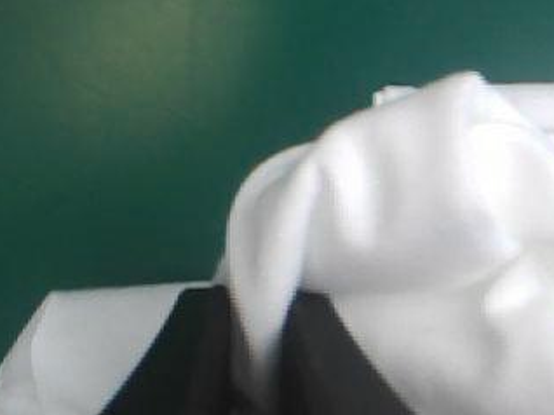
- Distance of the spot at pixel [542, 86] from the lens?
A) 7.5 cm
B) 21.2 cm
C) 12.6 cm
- B
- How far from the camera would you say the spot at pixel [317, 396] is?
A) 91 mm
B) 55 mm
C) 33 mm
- A
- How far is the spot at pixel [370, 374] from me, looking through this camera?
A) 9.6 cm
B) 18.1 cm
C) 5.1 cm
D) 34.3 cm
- A
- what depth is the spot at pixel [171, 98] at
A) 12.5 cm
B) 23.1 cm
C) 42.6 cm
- B
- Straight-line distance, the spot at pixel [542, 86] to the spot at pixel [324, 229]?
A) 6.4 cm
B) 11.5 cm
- B
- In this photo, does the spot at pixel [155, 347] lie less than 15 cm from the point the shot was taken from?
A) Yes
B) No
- A
